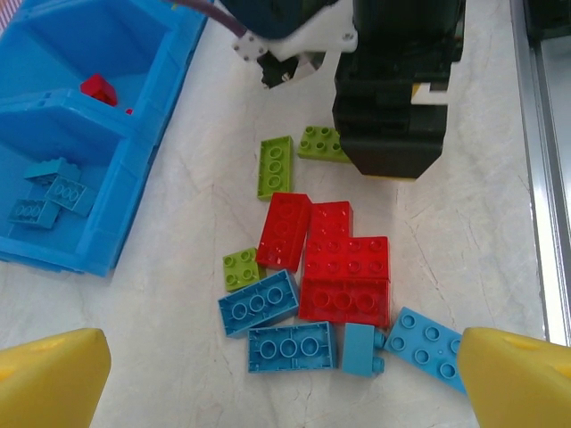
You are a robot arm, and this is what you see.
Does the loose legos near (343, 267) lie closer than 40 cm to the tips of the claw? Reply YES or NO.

YES

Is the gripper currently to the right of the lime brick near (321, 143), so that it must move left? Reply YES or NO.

NO

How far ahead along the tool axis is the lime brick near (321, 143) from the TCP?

253 mm

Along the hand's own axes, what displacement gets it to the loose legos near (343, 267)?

right 47 mm, down 78 mm and forward 150 mm

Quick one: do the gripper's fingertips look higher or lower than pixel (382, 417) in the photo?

higher

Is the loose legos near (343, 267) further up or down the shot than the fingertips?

up

